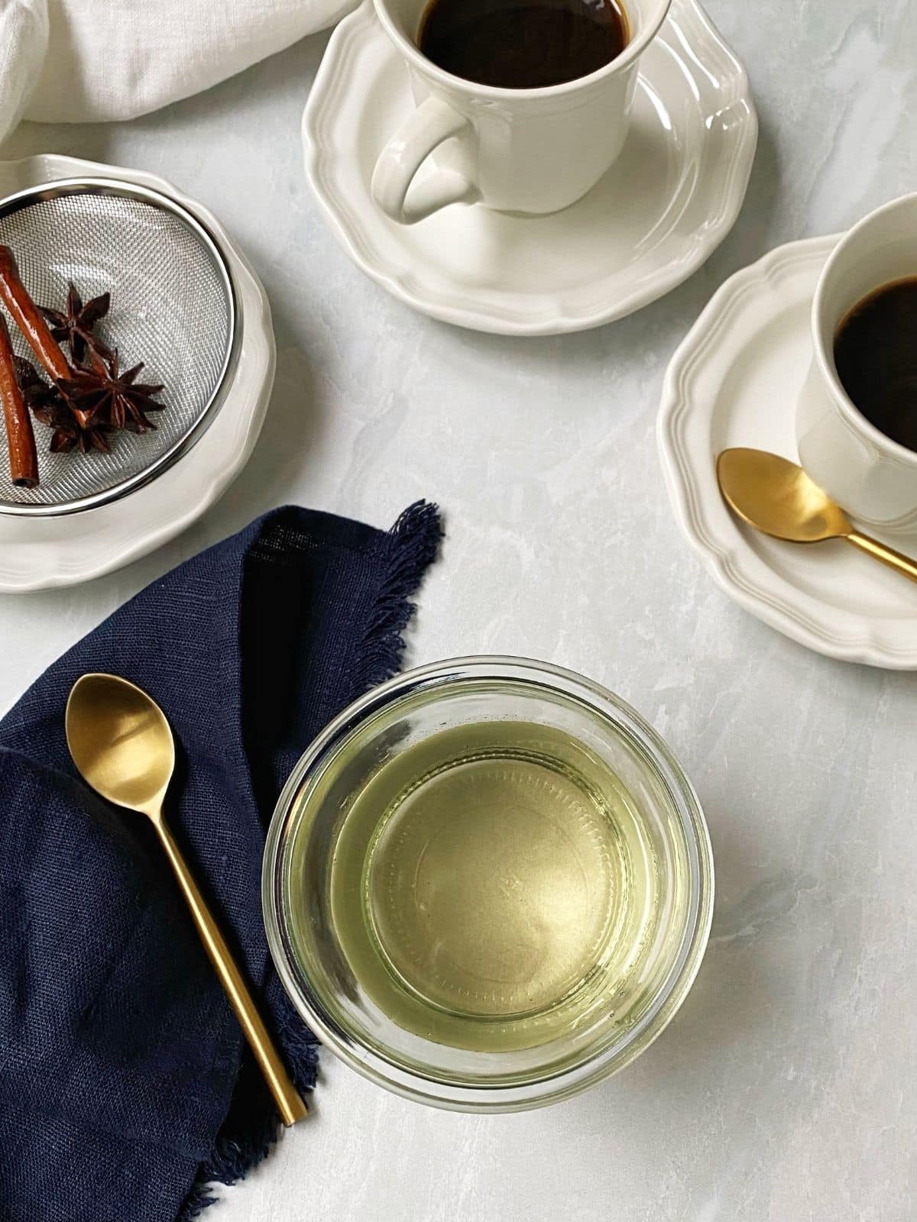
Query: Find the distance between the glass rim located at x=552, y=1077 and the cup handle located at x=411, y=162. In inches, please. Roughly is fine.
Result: roughly 9 inches
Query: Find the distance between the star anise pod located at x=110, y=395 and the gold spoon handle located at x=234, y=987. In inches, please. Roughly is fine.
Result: roughly 7 inches
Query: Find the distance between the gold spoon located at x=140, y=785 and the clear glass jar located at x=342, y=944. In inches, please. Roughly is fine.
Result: roughly 3 inches
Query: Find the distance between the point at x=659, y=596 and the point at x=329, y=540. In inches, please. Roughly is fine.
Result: roughly 4 inches
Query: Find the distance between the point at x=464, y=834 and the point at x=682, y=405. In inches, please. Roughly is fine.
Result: roughly 5 inches
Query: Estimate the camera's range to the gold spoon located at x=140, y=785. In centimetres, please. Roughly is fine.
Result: That's 48 centimetres.
